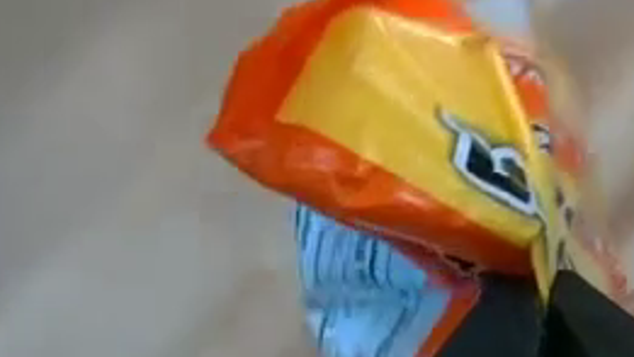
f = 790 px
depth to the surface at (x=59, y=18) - 10.9 inches
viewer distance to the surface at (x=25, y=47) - 11.0 inches
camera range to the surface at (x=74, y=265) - 11.3 inches
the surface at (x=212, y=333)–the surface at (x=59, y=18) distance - 4.6 inches
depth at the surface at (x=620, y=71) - 11.1 inches
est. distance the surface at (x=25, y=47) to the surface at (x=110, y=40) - 1.0 inches
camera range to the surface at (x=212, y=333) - 11.5 inches
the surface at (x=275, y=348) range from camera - 11.5 inches
